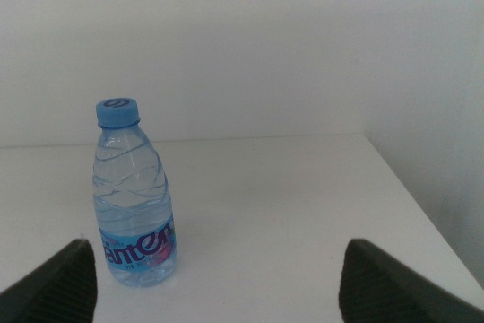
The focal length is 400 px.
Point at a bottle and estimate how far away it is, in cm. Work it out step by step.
Location: (132, 201)
Edges: (113, 98), (147, 285)
Span in pixels = sqrt((147 - 113)^2 + (285 - 98)^2) = 190 px
Physical span ≈ 16.7 cm
Distance = focal length * physical span / span in pixels = 400 * 16.7 / 190 = 35.2 cm
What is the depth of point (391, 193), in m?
0.486
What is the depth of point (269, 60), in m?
0.589
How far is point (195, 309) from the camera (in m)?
0.338
